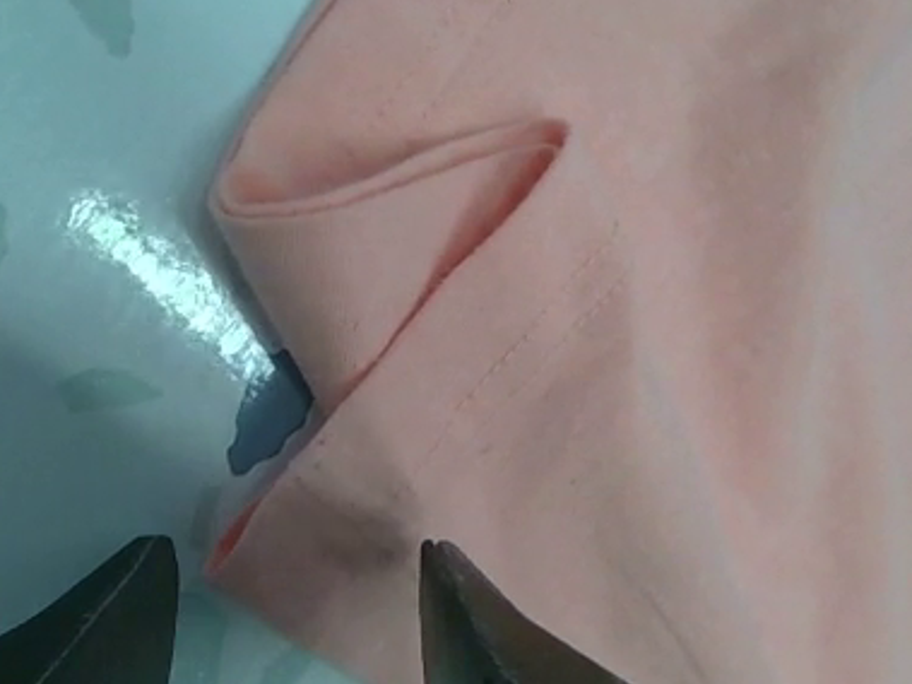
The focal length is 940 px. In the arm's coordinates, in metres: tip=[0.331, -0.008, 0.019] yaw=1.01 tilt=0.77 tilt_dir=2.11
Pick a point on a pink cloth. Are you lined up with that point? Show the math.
Pink cloth: at (658, 196)
Where the gripper would land if lowered straight down: (274, 546)
Offset right in the picture ≈ 0.079 m
Offset up in the picture ≈ 0.059 m
Picture right, in the arm's axes = (cos(yaw), sin(yaw)) = (cos(1.01), sin(1.01)) = (0.532, 0.847)
Picture up, in the arm's axes = (-sin(yaw), cos(yaw)) = (-0.847, 0.532)
Move = offset right × picture right + offset up × picture up = 0.079 × (0.532, 0.847) + 0.059 × (-0.847, 0.532) = (-0.008, 0.098) m
Goal = tip + move = (0.331, -0.008) + (-0.008, 0.098) = (0.323, 0.090) m
Distance to move = √((-0.008)² + 0.098²) = 0.098 m
Lined up (within 0.02 m)? 0.098 ≥ 0.02, so no
